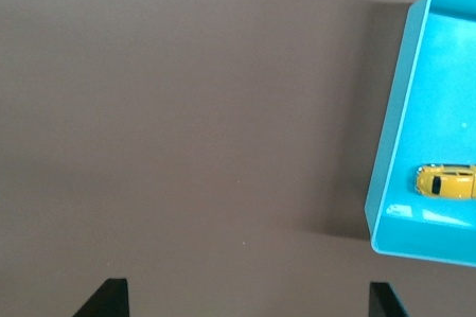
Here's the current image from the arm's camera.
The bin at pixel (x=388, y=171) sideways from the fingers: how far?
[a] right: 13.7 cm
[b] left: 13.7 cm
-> a
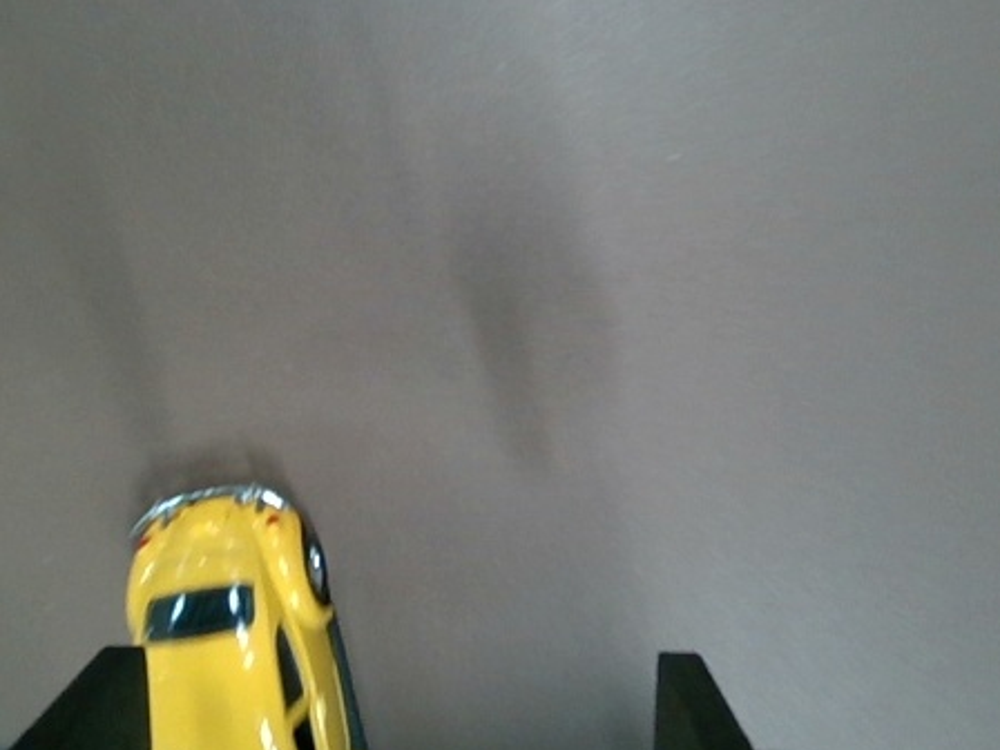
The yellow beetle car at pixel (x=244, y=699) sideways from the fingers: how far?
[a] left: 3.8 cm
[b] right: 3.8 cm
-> a
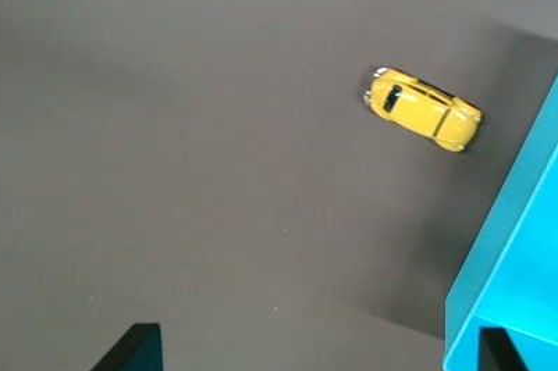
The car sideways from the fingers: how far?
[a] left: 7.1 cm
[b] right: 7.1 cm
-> b
